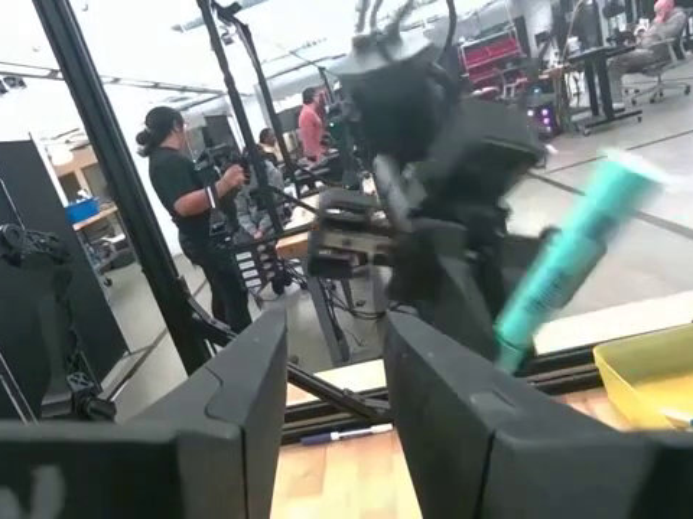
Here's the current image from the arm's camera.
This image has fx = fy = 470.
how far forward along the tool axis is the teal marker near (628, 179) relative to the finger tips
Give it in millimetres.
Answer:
~74 mm
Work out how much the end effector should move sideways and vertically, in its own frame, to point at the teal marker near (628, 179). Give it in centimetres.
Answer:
right by 11.2 cm and up by 2.2 cm
